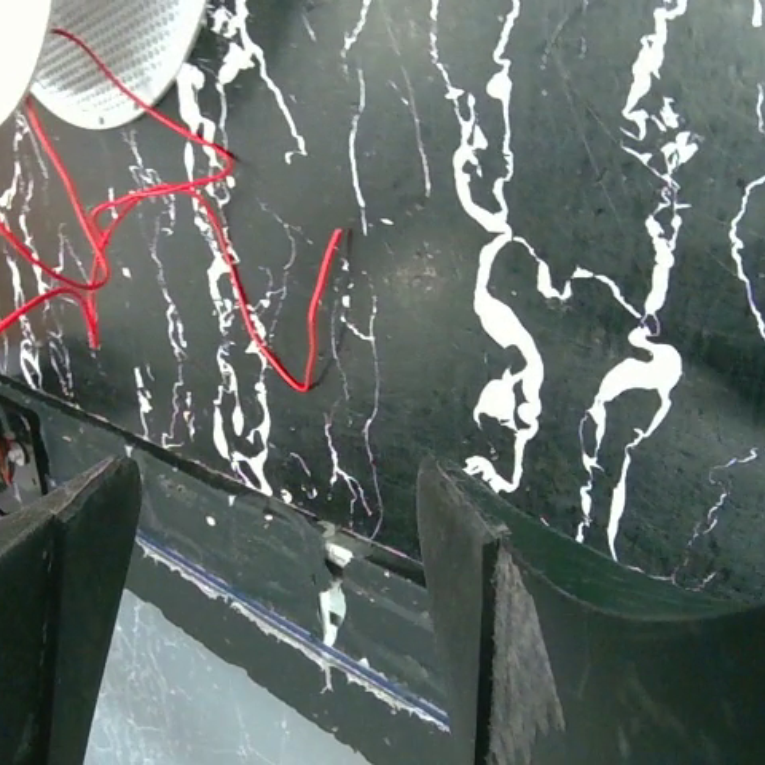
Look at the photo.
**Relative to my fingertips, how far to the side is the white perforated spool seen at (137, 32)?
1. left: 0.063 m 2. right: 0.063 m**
1. left: 0.063 m

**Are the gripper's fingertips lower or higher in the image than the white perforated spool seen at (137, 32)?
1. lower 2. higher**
1. lower

